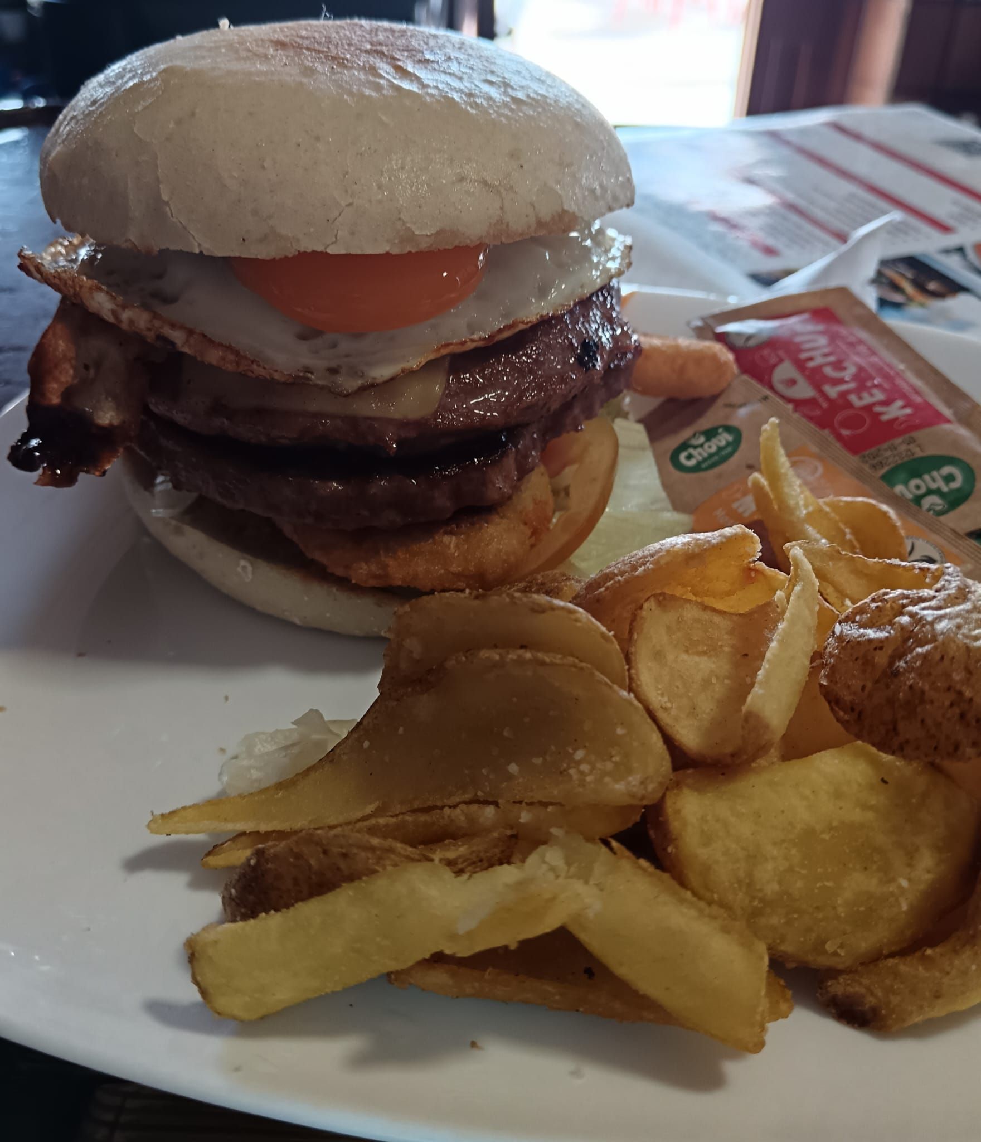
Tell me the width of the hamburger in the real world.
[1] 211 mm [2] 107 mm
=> 2
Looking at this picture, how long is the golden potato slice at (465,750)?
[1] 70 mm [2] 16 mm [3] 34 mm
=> 1
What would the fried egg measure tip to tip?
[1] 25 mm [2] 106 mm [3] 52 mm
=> 2
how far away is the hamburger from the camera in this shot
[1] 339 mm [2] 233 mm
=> 2
